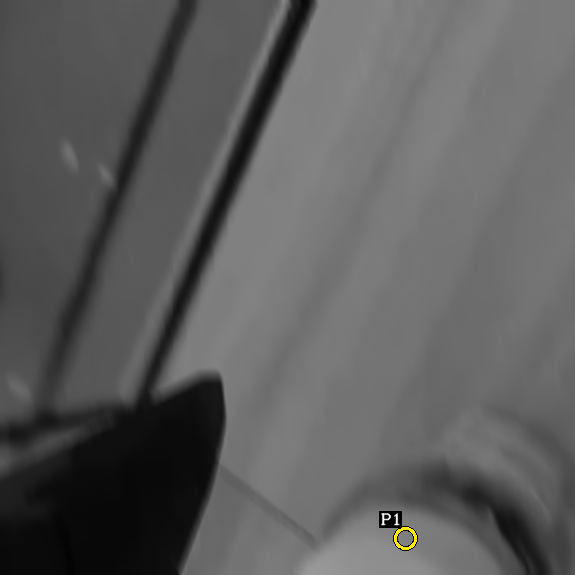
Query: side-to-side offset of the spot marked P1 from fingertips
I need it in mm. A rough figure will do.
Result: 2 mm to the left.
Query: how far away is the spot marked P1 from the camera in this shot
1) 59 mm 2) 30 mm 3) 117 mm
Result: 3)
